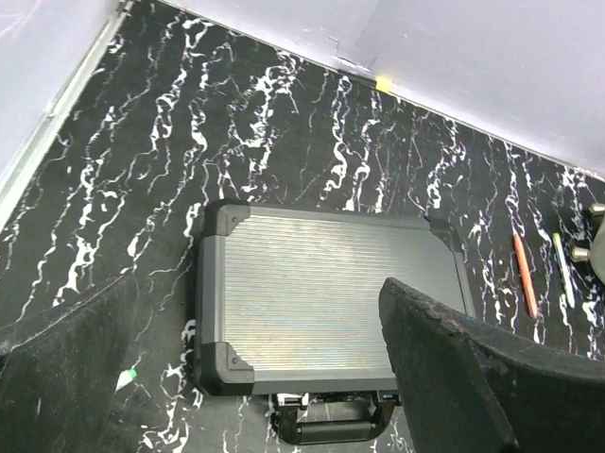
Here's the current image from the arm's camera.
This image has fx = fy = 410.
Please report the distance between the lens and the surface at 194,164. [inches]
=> The distance from the camera to the surface at 194,164 comes out to 22.2 inches.
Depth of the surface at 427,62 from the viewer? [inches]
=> The depth of the surface at 427,62 is 28.4 inches.
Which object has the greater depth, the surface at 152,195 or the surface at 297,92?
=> As for the surface at 152,195 and the surface at 297,92, the farther away is the surface at 297,92.
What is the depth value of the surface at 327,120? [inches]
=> Along the camera's viewing axis, the surface at 327,120 is 26.8 inches out.
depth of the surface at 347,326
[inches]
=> The distance from the camera to the surface at 347,326 comes out to 17.5 inches.
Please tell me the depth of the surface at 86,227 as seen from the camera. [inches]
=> The surface at 86,227 lies at roughly 18.9 inches from the camera.
